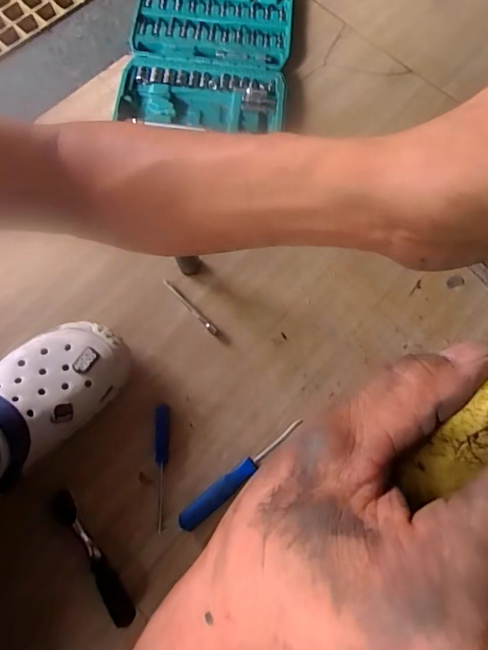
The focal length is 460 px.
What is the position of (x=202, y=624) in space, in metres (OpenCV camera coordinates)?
(-0.012, 0.087, 0.155)

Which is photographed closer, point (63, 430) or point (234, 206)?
point (234, 206)

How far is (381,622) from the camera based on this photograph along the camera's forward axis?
0.373 ft

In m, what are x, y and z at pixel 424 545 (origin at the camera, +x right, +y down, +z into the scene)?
(0.043, 0.050, 0.114)

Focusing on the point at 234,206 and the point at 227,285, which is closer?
the point at 234,206

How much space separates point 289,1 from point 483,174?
2.339 feet

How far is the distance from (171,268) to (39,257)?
0.544 feet

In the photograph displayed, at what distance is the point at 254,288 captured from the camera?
60.4 centimetres

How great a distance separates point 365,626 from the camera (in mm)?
117

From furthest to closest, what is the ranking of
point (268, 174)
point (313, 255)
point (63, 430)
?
point (313, 255) → point (63, 430) → point (268, 174)

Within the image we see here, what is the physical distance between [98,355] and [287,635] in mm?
437

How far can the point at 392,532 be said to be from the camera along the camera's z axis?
0.120m

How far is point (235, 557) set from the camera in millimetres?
148

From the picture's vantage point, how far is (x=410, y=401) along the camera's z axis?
5.58 inches

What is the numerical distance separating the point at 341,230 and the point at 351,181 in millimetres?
28

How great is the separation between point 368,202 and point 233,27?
0.641 metres

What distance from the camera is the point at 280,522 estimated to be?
14.0cm

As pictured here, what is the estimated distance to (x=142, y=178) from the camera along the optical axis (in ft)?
0.846

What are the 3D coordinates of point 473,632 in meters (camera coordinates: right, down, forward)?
(0.049, 0.063, 0.106)

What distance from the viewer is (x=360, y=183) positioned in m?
0.176

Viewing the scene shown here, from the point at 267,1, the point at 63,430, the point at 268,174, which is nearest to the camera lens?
the point at 268,174

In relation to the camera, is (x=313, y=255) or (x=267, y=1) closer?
(x=313, y=255)

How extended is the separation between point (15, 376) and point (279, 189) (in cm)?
42.4
